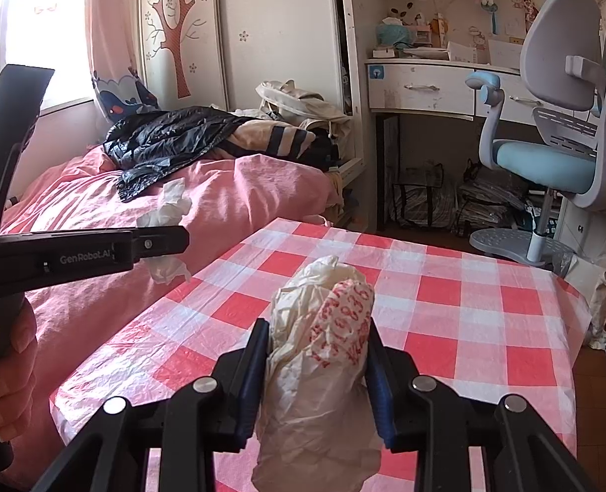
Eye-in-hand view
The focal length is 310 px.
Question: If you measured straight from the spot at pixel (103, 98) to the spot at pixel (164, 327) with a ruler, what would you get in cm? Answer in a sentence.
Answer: It's about 131.7 centimetres.

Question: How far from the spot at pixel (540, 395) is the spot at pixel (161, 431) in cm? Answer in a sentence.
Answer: My estimate is 30.5 centimetres.

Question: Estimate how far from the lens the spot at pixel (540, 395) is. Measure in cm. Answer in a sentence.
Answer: It's 19.5 centimetres away.

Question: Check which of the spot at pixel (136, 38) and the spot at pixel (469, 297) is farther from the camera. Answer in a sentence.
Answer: The more distant is the spot at pixel (136, 38).

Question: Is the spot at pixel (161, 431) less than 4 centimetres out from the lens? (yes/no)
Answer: no

